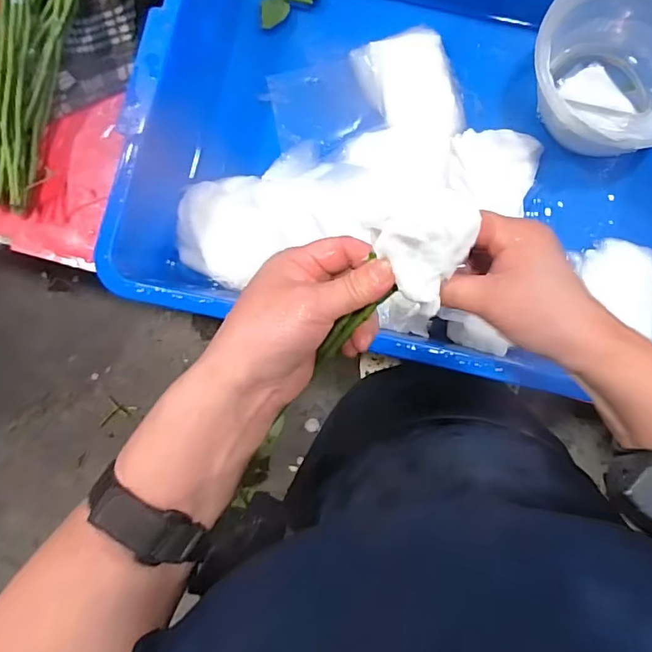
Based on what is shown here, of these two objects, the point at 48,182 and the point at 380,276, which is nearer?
the point at 380,276

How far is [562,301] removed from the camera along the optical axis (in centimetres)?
25.4

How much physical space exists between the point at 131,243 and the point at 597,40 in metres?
0.49

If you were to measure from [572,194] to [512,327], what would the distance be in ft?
1.00

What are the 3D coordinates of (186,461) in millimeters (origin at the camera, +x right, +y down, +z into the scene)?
(-70, 69, 290)

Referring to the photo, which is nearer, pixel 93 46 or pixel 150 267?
pixel 150 267

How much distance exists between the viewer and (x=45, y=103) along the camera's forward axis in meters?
0.56

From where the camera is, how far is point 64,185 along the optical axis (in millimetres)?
595

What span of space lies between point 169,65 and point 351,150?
0.600ft

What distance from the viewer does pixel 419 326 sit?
0.45 metres

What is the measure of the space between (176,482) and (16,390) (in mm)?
1608

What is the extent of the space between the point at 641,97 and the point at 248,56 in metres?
0.44

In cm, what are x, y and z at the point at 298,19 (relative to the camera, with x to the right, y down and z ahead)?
(-2.9, -34.7, 51.2)

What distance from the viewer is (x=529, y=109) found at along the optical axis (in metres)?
0.48

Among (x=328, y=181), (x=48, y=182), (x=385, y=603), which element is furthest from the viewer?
(x=48, y=182)

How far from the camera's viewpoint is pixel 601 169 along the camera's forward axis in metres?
0.47

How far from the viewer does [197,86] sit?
1.642 ft

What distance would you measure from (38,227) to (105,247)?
0.20m

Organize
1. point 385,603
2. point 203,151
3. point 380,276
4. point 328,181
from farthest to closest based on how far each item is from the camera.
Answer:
point 203,151, point 328,181, point 380,276, point 385,603

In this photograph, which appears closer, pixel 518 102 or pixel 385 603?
pixel 385 603

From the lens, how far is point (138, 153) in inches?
17.89

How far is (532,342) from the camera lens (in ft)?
0.87

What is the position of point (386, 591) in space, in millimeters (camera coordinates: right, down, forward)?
(27, 100, 200)
